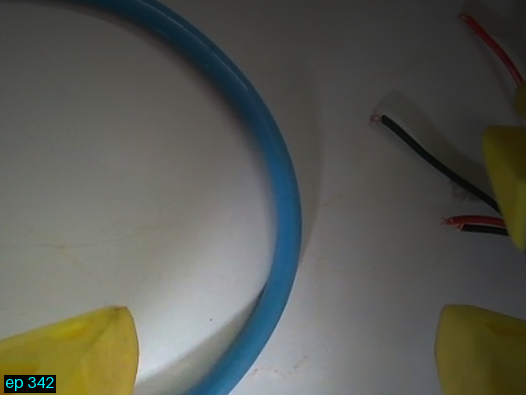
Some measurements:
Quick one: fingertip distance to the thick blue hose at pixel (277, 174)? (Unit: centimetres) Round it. 7 cm
